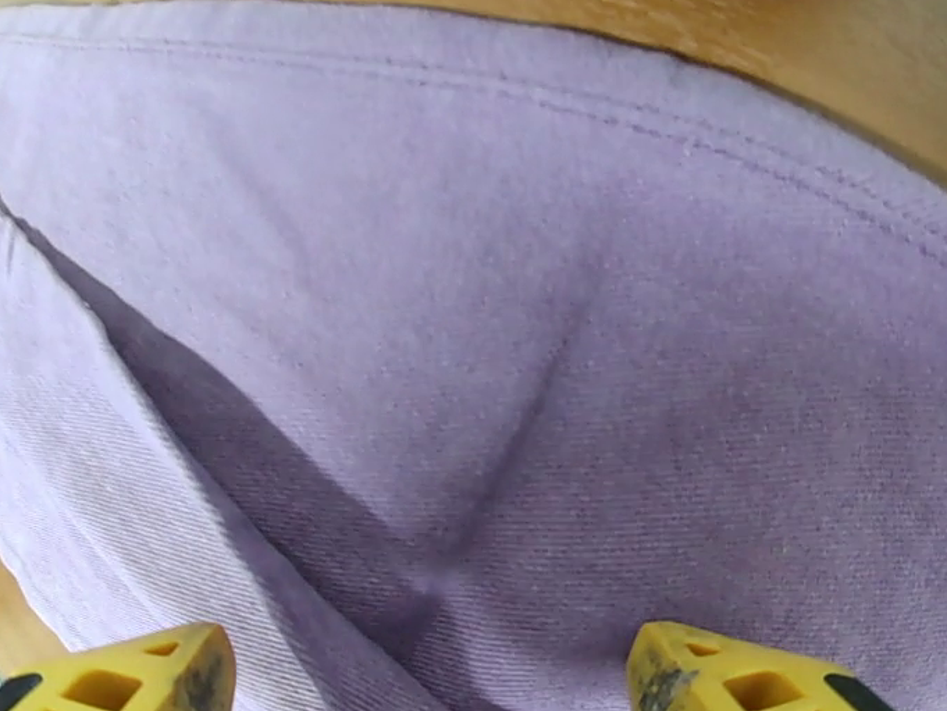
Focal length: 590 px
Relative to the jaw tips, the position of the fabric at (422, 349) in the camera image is higher.
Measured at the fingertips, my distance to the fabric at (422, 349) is 5.5cm.
